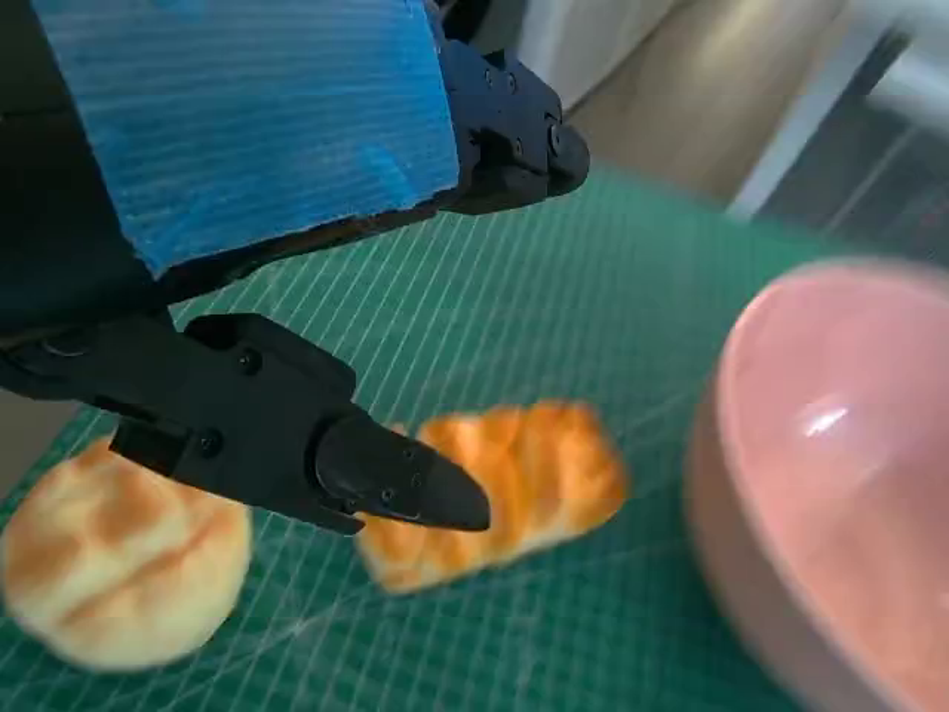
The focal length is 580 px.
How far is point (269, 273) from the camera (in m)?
0.32
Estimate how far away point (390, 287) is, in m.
0.33
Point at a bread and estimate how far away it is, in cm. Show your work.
Pixel: (544, 463)
Edge pixels: (463, 415), (507, 561)
Size in pixels = sqrt((507 - 463)^2 + (561 - 415)^2) = 152 px
Physical size: about 5.7 cm
Depth = focal length * physical size / size in pixels = 580 * 5.7 / 152 = 21.8 cm
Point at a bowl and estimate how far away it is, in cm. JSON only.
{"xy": [819, 478], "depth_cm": 27.9}
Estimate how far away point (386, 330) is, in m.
0.31
